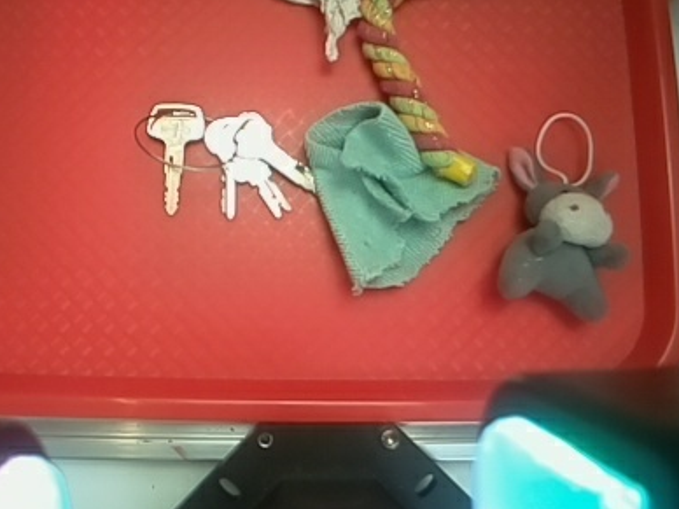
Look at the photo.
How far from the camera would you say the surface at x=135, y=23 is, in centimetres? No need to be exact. 29 cm
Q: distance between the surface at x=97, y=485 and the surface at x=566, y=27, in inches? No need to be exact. 14 in
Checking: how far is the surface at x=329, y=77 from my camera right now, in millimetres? 302 mm
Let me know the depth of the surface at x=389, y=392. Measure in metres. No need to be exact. 0.29 m
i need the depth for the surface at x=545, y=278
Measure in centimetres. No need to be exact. 28 cm
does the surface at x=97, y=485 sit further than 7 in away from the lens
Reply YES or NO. YES
